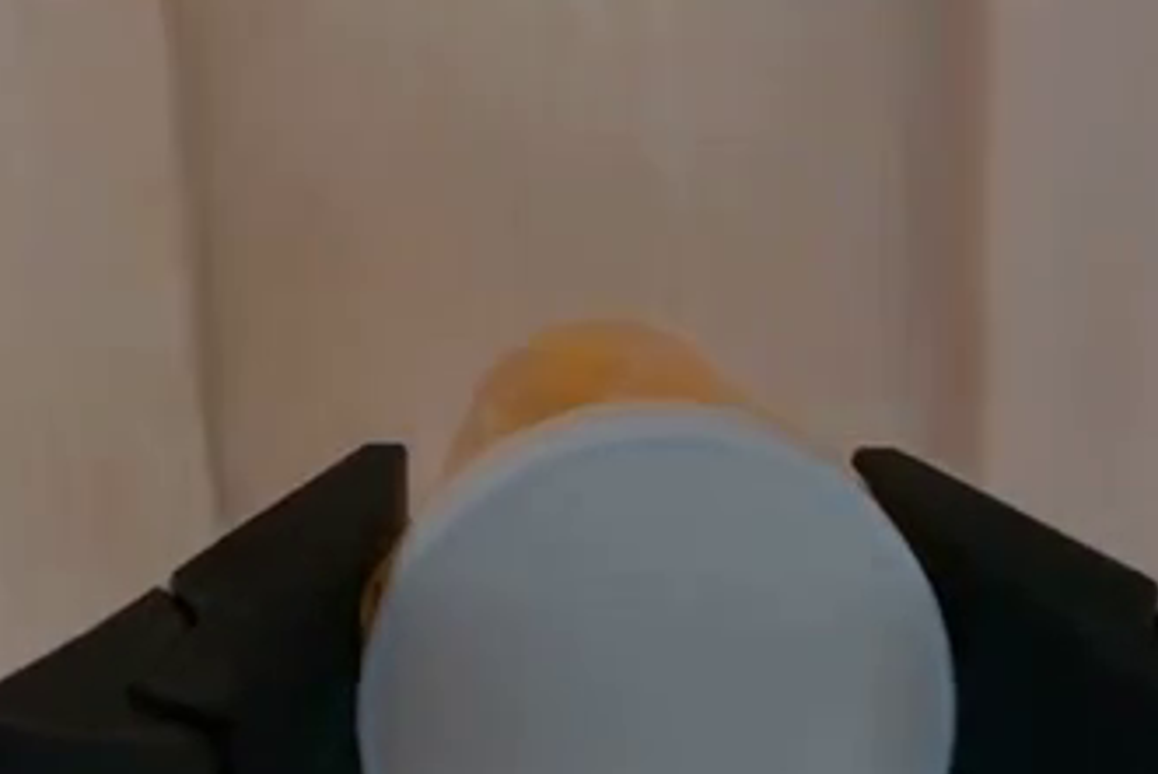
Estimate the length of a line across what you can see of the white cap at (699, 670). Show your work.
Real size ≈ 4.2 cm
Edge pixels: (365, 670), (949, 670)
Size in the image = 949 − 365 = 584 px
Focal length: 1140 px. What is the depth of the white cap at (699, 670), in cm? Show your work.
Depth = focal length × real size / size in the image = 1140 × 4.2 / 584 = 8.2 cm
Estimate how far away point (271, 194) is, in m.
0.192
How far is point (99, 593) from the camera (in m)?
0.203
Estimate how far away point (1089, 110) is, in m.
0.196
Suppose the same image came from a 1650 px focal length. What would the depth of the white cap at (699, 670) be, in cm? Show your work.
Depth = focal length × real size / size in the image = 1650 × 4.2 / 584 = 11.9 cm
